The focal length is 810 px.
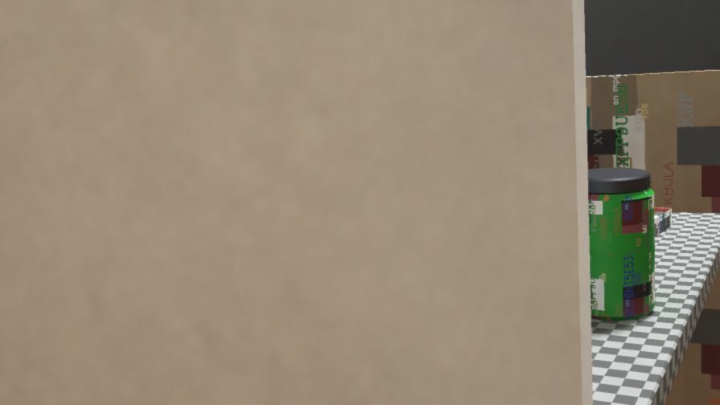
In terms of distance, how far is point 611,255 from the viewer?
755mm

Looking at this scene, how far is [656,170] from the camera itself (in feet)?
4.68

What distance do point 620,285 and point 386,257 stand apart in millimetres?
426

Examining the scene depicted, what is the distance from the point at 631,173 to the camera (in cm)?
77.1

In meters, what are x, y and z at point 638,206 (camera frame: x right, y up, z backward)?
(0.257, -0.004, -0.748)

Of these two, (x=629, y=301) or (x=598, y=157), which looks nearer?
(x=629, y=301)

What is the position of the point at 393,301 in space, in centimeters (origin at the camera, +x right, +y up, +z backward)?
(1.7, -5.0, -40.7)

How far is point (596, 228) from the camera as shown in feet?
2.48

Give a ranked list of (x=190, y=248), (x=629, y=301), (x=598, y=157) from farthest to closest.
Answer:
(x=598, y=157) → (x=629, y=301) → (x=190, y=248)

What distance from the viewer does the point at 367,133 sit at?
39.7 centimetres

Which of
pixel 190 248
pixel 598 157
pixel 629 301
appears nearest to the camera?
pixel 190 248

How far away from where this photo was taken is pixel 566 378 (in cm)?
37.0

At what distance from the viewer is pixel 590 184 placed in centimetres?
75.6

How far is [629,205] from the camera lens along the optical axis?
0.75 meters

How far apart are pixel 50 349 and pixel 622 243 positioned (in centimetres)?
50.0

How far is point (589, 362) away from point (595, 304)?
1.339 ft

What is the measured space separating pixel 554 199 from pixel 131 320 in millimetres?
278

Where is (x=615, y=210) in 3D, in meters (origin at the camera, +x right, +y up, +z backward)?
(0.236, -0.007, -0.747)

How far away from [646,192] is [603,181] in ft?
0.15

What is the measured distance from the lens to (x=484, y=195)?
1.225 feet

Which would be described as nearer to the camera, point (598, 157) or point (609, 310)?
point (609, 310)

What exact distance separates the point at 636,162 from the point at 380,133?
45.37 inches
